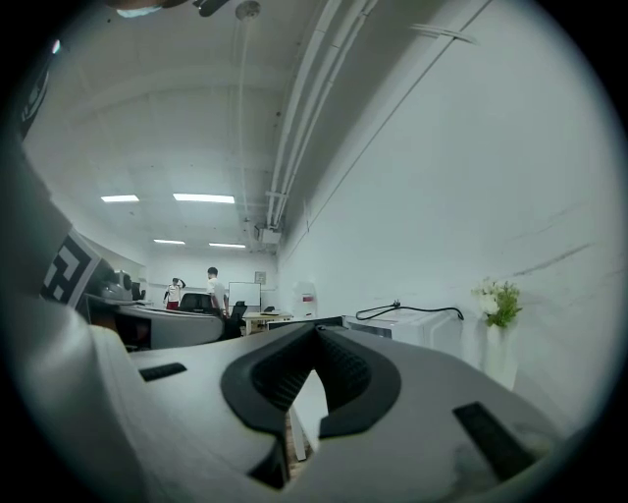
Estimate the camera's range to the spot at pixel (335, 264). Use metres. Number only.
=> 1.547
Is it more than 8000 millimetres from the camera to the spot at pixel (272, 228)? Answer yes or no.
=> no
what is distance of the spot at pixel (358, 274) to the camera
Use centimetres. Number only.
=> 115.4
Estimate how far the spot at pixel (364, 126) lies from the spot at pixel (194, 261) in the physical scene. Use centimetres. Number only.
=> 715.0
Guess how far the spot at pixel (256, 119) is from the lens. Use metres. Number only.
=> 2.034
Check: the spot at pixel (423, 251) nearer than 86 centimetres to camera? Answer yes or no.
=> yes
